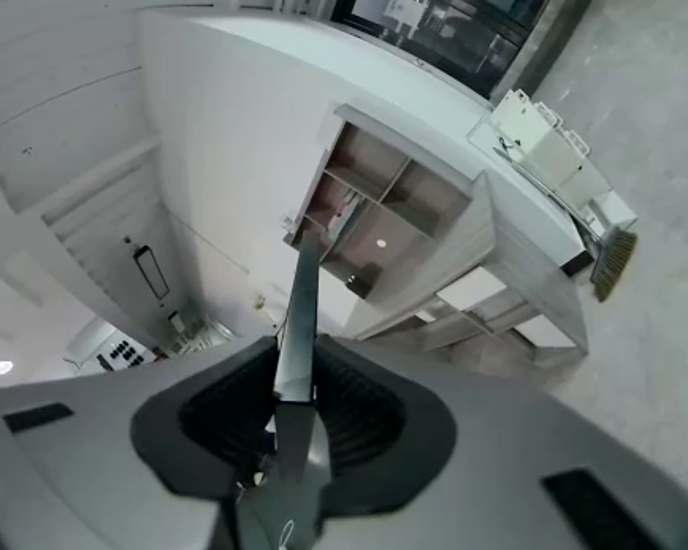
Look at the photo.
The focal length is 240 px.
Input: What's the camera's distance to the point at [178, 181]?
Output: 167.9 cm
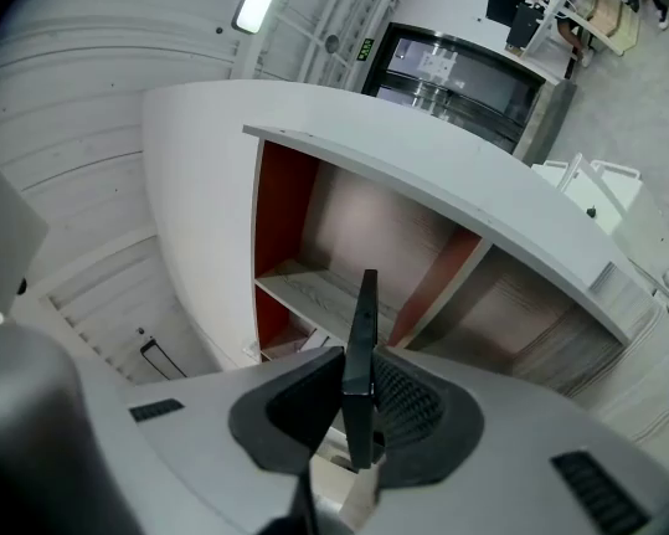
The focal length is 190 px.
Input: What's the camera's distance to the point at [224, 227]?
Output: 58.2 cm
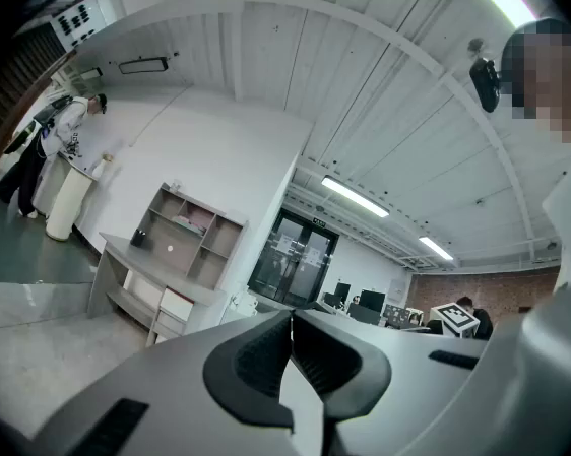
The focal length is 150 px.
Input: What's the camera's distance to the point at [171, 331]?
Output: 71.0 cm
